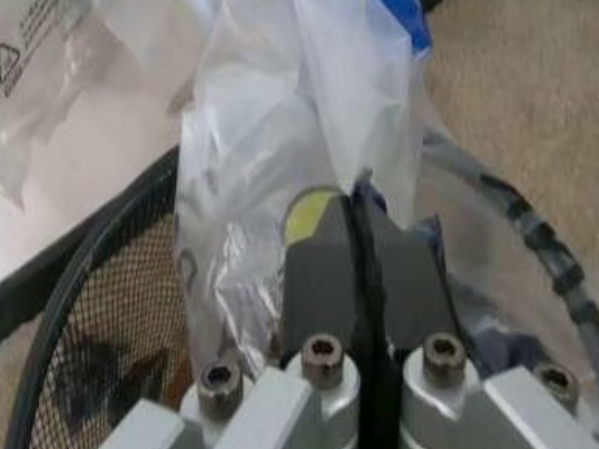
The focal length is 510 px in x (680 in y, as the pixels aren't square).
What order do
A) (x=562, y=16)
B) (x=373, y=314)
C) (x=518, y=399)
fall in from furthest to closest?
(x=562, y=16) > (x=373, y=314) > (x=518, y=399)

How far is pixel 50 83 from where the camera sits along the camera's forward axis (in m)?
0.324

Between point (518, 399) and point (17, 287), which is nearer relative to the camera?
point (518, 399)

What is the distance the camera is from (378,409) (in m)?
0.099

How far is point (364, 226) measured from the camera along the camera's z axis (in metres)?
0.128

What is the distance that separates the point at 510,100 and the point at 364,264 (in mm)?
541

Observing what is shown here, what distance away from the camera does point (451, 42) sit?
633 mm

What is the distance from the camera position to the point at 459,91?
0.602 m

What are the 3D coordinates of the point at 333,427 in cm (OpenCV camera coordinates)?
(0.6, 2.6, 8.8)

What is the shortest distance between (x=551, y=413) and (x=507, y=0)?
68.3 centimetres

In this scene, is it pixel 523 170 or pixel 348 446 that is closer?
pixel 348 446

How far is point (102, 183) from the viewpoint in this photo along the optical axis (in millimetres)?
466

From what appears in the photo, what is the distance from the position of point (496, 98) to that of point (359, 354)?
561 millimetres

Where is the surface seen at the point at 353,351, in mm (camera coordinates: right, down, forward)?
(10, 18, 97)

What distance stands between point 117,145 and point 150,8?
0.681 ft

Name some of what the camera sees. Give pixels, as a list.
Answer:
- bunched bag (297,83)

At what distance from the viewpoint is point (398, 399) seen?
0.310 feet

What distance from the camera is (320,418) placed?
0.086m
